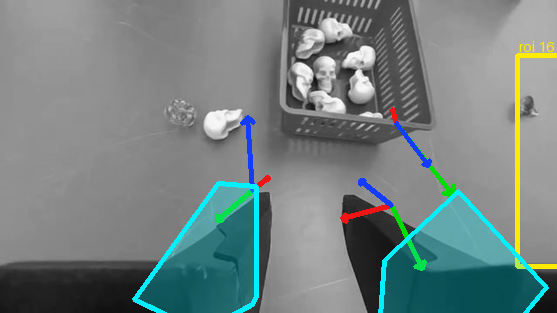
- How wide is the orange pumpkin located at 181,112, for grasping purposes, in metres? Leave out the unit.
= 0.025
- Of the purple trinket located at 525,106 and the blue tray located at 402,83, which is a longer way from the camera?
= purple trinket
